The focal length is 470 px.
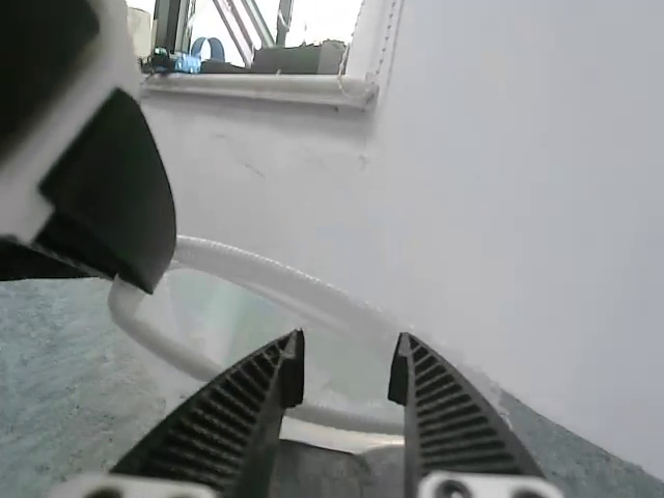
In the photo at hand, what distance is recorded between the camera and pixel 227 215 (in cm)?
72.2

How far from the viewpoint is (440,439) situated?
87 millimetres

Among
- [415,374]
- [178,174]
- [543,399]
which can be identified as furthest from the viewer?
[178,174]

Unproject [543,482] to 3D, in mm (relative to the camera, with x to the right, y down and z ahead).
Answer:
(32, 37, 74)

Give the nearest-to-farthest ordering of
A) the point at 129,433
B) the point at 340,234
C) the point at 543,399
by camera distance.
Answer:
the point at 129,433 < the point at 543,399 < the point at 340,234

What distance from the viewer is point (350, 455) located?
311 mm

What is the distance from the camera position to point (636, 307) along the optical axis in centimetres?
34.7

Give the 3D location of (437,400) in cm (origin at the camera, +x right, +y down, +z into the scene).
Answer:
(2.0, 3.2, 9.8)

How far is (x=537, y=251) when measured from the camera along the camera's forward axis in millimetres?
397

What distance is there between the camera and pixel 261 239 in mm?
663

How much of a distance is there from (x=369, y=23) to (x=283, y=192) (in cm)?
23.1

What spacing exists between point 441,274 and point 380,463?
0.680ft

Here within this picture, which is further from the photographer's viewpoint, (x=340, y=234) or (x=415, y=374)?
(x=340, y=234)

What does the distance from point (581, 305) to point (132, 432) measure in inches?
13.37

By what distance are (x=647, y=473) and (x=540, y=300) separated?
5.80 inches

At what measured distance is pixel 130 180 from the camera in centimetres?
10.1

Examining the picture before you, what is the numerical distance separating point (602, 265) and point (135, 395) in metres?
0.359

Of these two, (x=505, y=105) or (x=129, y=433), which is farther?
(x=505, y=105)

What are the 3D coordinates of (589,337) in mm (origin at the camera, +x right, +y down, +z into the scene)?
(196, 70, 372)

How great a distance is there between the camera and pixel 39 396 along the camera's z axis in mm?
311

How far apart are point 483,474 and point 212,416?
1.99 inches

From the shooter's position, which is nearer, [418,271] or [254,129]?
[418,271]

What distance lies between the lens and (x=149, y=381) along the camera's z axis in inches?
13.76
